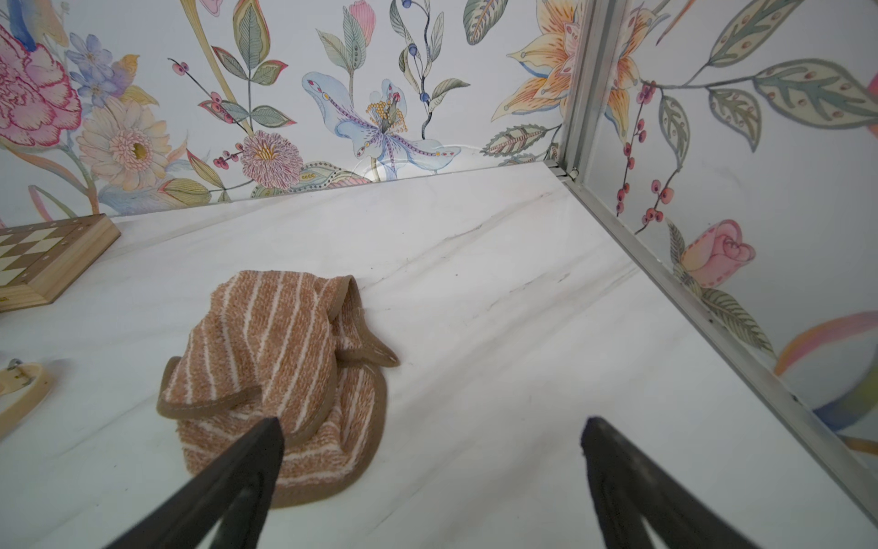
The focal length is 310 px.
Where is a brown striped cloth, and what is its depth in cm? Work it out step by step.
Position in the image: (285, 355)
Edges: (188, 342), (383, 419)
Apparent span = √((383 - 188)² + (419 - 342)²) = 210 px
True span ≈ 12.6 cm
Depth = focal length · true span / apparent span = 310 · 12.6 / 210 = 18.6 cm
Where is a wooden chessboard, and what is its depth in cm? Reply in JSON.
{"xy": [68, 246], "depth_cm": 33.8}
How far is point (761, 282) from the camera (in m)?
0.254
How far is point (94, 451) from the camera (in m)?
0.201
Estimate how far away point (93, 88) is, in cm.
39.9
